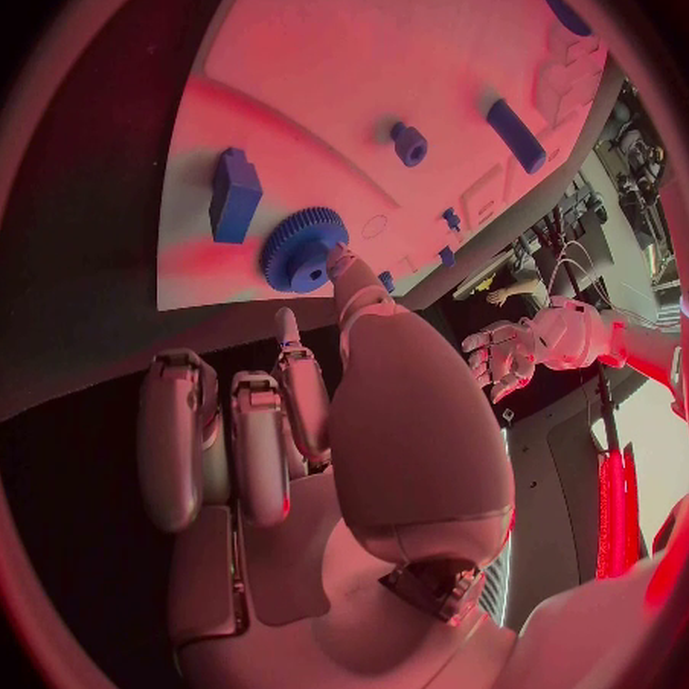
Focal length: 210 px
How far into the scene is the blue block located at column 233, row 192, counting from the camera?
5.3 centimeters
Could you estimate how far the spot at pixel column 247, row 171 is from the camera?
5.7 centimeters
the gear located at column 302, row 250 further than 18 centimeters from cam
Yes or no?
no
